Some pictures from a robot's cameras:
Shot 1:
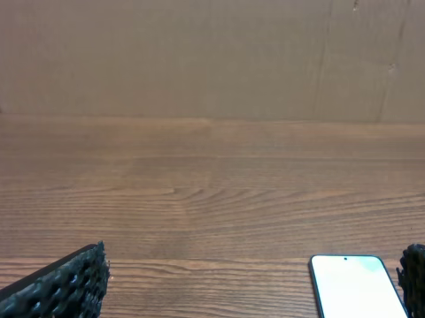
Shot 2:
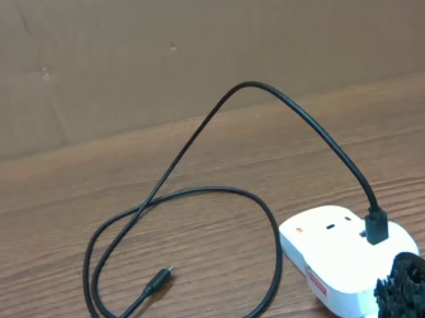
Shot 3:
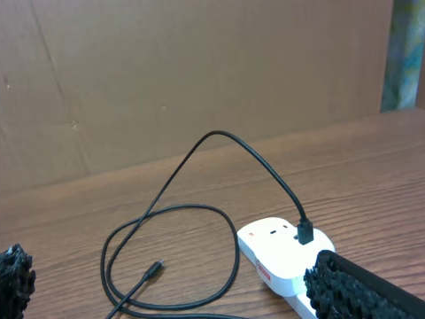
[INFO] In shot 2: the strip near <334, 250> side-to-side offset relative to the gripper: right 94 millimeters
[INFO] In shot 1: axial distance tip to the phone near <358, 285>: 122 millimeters
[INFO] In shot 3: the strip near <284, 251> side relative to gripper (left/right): right
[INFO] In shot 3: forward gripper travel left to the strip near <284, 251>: 134 millimeters
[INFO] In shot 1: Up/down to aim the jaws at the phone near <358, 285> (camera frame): down
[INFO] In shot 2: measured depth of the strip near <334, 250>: 271 millimeters
